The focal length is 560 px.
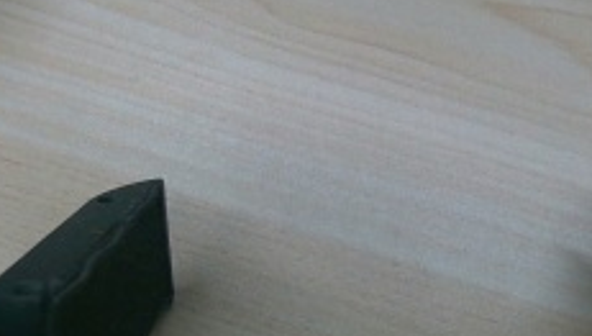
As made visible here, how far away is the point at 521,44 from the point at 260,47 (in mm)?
61

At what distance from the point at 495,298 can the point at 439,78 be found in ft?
0.167

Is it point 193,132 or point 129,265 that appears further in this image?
point 193,132

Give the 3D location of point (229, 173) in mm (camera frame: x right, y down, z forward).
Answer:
(-13, 1, 117)

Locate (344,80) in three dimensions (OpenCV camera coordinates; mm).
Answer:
(11, -20, 126)

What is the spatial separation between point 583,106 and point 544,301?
4.6 cm

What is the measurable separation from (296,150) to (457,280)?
42mm

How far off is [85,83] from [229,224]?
5.0 centimetres

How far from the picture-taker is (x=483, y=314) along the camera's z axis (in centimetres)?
9.9

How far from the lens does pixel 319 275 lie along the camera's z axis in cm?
10.5

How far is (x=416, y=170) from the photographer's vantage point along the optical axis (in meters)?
0.114

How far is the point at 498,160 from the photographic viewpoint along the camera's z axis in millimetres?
113

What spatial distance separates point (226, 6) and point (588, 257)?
0.100m

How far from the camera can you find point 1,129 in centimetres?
12.7

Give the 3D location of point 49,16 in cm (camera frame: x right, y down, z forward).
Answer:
(-6.0, -3.7, 14.3)

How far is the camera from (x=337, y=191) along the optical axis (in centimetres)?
11.3

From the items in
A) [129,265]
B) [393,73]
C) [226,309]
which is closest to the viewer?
[129,265]

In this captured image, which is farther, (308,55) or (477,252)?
(308,55)

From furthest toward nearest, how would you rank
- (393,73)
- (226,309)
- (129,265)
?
(393,73), (226,309), (129,265)

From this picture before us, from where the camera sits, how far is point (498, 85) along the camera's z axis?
12.2 cm

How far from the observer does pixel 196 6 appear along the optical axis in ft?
0.461

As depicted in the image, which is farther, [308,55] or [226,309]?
[308,55]

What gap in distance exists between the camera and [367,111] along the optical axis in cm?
12.2
